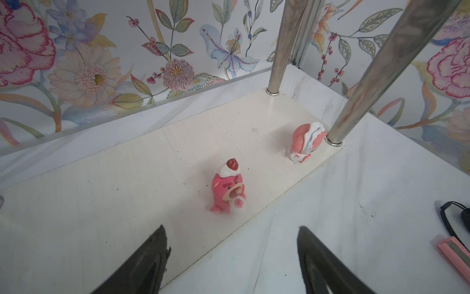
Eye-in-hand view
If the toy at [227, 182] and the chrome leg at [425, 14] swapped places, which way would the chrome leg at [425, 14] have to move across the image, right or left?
Left.
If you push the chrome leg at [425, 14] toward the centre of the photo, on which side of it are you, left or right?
Right.
